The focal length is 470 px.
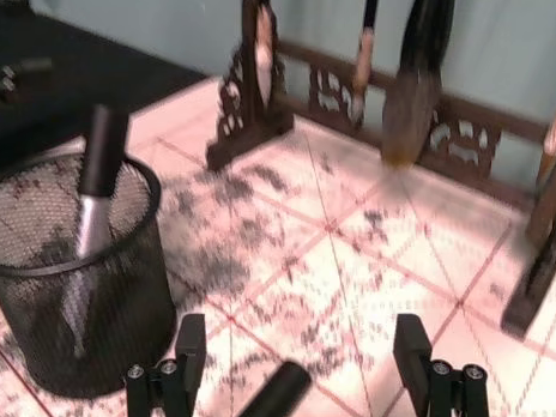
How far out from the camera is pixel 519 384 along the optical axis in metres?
0.255

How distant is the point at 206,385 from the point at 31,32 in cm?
64.7

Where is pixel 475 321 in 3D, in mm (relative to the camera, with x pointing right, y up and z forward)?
(118, -68, 286)

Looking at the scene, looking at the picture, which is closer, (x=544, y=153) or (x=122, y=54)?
(x=544, y=153)

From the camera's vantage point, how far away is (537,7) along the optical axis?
1.061 feet

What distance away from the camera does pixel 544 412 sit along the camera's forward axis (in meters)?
0.243

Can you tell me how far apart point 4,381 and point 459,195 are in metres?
0.334

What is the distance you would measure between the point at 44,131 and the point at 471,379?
45.8 centimetres

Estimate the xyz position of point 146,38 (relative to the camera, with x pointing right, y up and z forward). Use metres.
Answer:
(-0.175, 0.227, 0.617)

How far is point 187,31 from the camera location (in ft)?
1.845

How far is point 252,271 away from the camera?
31.7cm

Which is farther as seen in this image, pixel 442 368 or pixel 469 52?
pixel 469 52

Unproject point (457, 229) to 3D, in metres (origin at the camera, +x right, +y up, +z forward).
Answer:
(0.132, -0.015, 0.350)

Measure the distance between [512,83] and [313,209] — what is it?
18.3cm

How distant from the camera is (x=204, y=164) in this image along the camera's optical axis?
41.2cm

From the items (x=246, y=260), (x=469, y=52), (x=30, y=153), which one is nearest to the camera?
(x=246, y=260)

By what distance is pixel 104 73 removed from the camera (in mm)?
569

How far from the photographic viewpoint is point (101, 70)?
0.579 m

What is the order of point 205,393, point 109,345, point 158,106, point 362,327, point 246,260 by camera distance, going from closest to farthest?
point 109,345 < point 205,393 < point 362,327 < point 246,260 < point 158,106

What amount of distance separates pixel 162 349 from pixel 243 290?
0.206 feet

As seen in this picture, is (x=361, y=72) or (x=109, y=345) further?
(x=361, y=72)

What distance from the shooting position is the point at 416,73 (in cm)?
26.3

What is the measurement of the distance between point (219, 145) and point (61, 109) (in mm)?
218
